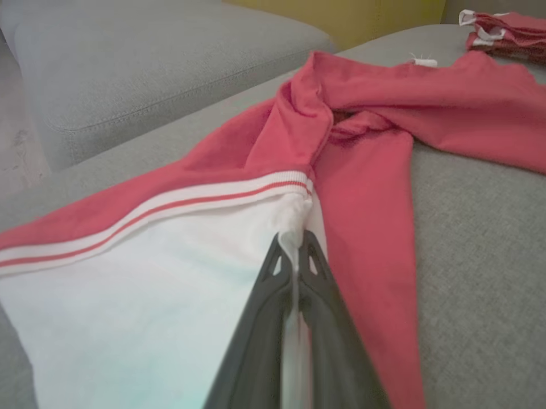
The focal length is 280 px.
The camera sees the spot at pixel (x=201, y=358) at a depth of 10.2 cm.
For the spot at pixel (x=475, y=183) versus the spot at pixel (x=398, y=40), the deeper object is the spot at pixel (x=398, y=40).
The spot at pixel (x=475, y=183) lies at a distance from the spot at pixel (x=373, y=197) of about 7.1 cm.
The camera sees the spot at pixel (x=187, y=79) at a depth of 43.8 cm.
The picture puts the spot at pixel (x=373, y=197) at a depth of 14.2 cm.
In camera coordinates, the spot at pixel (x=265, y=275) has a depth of 8.4 cm.
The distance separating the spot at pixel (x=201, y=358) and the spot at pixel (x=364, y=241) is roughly 8.3 cm.
